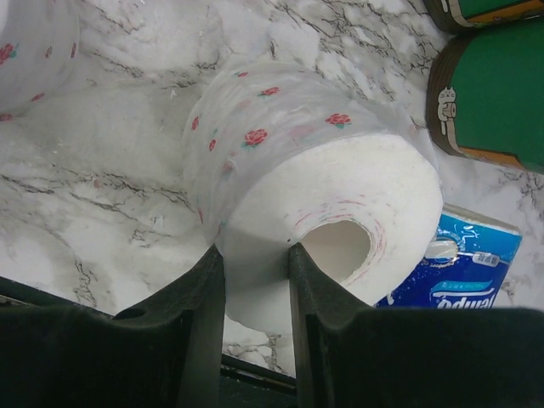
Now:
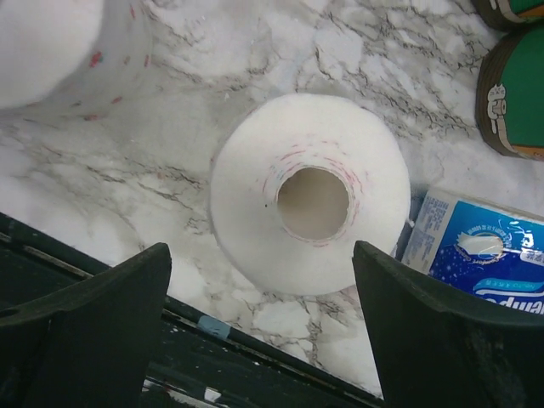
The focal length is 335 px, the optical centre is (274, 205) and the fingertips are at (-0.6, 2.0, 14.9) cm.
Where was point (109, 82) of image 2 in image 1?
[26, 78]
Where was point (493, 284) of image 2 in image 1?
[448, 286]
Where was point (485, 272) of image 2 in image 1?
[442, 275]
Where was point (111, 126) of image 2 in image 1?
[32, 127]
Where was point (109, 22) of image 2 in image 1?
[21, 9]
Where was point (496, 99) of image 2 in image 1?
[447, 101]
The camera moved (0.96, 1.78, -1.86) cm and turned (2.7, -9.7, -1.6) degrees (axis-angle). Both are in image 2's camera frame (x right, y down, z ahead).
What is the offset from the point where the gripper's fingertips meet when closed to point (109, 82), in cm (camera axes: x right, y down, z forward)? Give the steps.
Same point in image 1: (26, 78)
Lens distortion: small
Without the rotation = (26, 78) rotated by (-2.7, 9.7, 1.6) degrees = (111, 102)
Disparity in y = 102 - 82 = 20 px
Pixels from centre = 102 - 205 = -103 px
Depth = (focal length * move down - pixels from centre * move ahead) / disparity = (335 * 1.78 - (-103) * (-1.86)) / 20 = (596.3 - 191.58) / 20 = 404.72 / 20 = 20.2 cm
Right of the camera ~ -10.1 cm
Down from the camera ~ -7.5 cm
Offset = (right, down, depth) - fingertips = (-10.1, -7.5, 20.2) - (-0.6, 2.0, 14.9) = (-9.5, -9.5, 5.3) cm
Between the fingers? no
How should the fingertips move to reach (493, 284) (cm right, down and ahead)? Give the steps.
Same point in image 1: (448, 286)
Lens distortion: small
Without the rotation = (448, 286) rotated by (-2.7, 9.7, 1.6) degrees = (528, 320)
Disparity in y = 320 - 284 = 36 px
Pixels from centre = 320 - 205 = 115 px
Depth = (focal length * move down - pixels from centre * move ahead) / disparity = (335 * 1.78 - 115 * (-1.86)) / 36 = (596.3 - (-213.9)) / 36 = 810.2 / 36 = 22.5 cm
Right of the camera ~ 14.9 cm
Down from the camera ~ 5.4 cm
Offset = (right, down, depth) - fingertips = (14.9, 5.4, 22.5) - (-0.6, 2.0, 14.9) = (15.5, 3.4, 7.6) cm
Between the fingers? no
